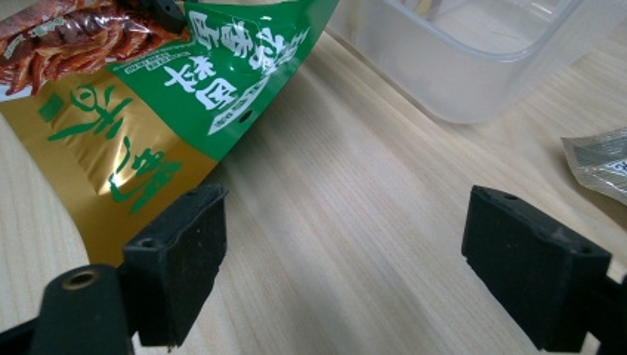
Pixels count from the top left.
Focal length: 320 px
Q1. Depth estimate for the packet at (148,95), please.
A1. About 168 mm

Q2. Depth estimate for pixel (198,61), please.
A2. About 181 mm

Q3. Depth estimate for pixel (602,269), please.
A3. About 62 mm

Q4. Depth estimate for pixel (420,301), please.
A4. About 127 mm

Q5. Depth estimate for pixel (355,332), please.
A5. About 122 mm

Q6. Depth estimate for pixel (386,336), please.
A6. About 121 mm

